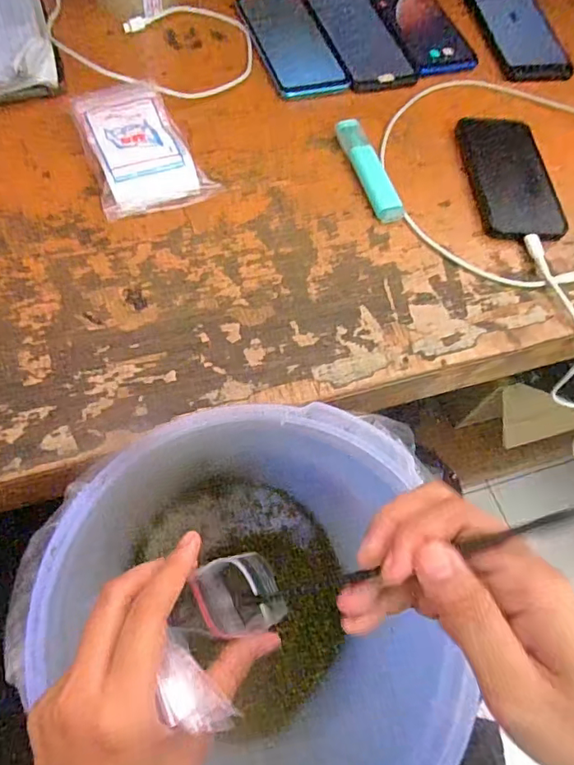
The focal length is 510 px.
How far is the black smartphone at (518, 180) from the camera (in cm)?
47.2
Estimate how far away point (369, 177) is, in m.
0.455
